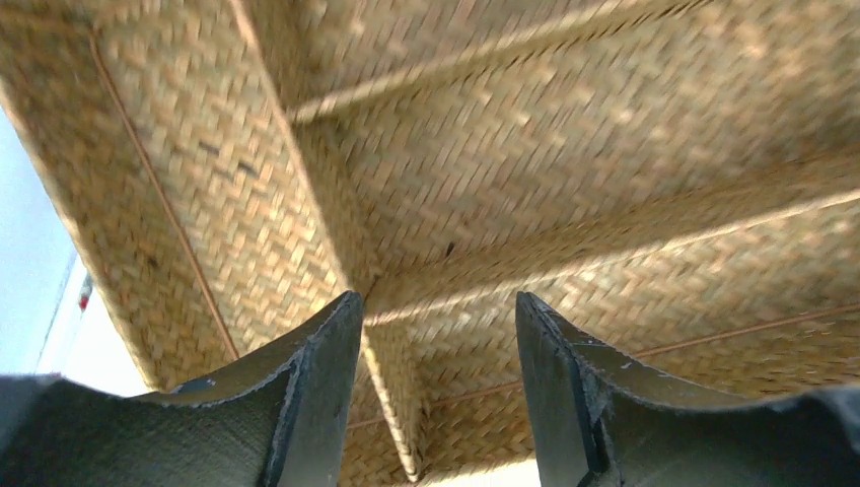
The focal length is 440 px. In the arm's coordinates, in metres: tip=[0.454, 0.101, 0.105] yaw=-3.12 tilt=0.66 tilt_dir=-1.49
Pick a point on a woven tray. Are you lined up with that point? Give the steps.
Woven tray: at (440, 156)
Spot straight below the gripper: (444, 246)
Offset right in the picture ≈ -0.002 m
Offset up in the picture ≈ 0.047 m
Picture right, in the arm's axes = (cos(yaw), sin(yaw)) = (cos(-3.12), sin(-3.12)) = (-1.000, -0.022)
Picture up, in the arm's axes = (-sin(yaw), cos(yaw)) = (0.022, -1.000)
Move = offset right · picture right + offset up · picture up = -0.002 · (-1.000, -0.022) + 0.047 · (0.022, -1.000) = (0.003, -0.047) m
Goal = tip + move = (0.454, 0.101) + (0.003, -0.047) = (0.457, 0.054) m
Distance to move = √(0.003² + (-0.047)²) = 0.047 m
Lined up (within 0.02 m)? 0.047 ≥ 0.02, so no
